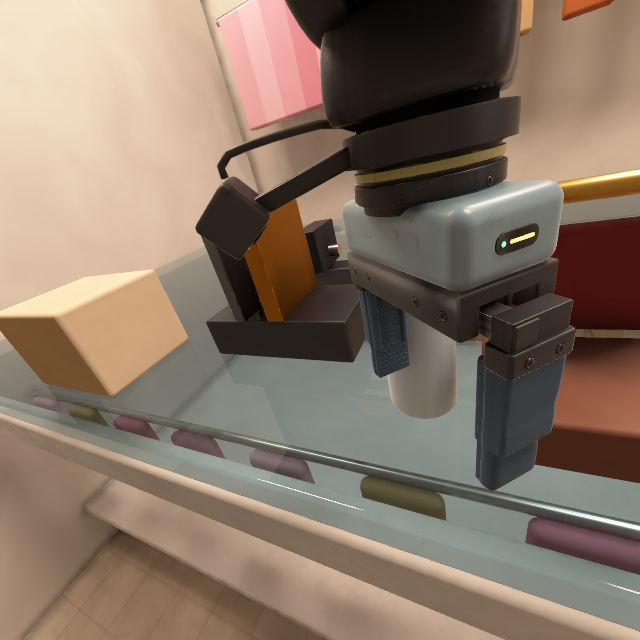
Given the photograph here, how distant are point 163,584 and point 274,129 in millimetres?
2300

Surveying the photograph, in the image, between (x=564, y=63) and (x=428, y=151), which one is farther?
(x=564, y=63)

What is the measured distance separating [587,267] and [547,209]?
7.37 inches

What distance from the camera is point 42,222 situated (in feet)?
3.493

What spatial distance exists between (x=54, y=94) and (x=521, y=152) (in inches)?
78.47

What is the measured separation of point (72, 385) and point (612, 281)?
2.482ft

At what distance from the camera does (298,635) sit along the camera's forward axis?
86.7 cm

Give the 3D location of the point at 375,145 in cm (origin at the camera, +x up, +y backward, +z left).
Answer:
(6.3, -11.0, -2.0)

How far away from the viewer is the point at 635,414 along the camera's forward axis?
20.9 centimetres

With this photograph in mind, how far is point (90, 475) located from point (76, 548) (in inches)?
10.29

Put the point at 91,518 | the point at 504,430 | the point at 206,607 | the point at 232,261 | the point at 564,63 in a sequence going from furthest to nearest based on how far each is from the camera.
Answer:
the point at 564,63 → the point at 91,518 → the point at 206,607 → the point at 232,261 → the point at 504,430

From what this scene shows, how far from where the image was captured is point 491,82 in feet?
0.310

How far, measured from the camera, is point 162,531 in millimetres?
1012

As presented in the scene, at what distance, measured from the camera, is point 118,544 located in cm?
123.2

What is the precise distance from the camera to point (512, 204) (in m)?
0.100

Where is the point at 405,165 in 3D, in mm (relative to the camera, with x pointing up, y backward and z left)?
(57, -112, -32)

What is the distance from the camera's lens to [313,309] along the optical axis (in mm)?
459

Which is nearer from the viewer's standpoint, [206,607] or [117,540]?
[206,607]

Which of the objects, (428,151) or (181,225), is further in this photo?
(181,225)

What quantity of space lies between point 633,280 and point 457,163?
0.235 meters

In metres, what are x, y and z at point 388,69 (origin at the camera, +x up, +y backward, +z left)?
(0.082, -0.099, -0.022)

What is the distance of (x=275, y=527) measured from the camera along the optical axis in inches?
13.42

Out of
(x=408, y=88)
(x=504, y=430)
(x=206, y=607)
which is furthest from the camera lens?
(x=206, y=607)
